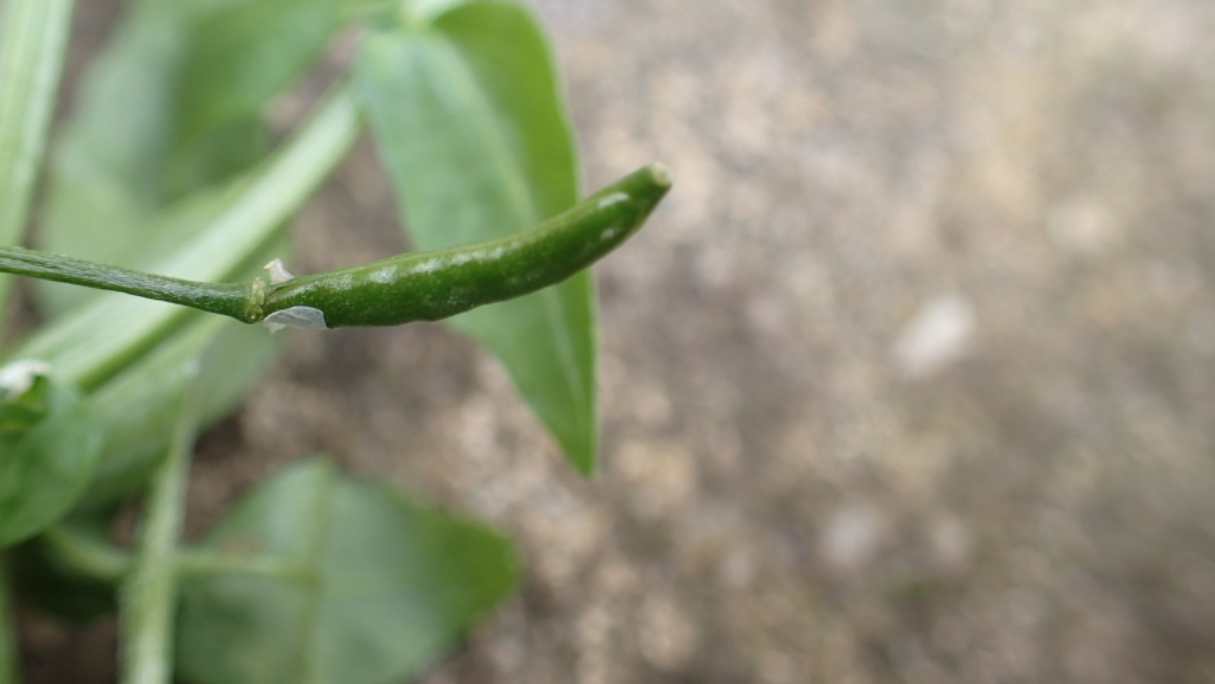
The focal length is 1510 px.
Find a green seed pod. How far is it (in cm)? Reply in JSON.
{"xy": [462, 266], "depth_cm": 4.5}
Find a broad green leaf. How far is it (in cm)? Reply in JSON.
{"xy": [491, 184], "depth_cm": 6.5}
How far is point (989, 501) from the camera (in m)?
0.088
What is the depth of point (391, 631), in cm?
7.2
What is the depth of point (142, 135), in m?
0.080
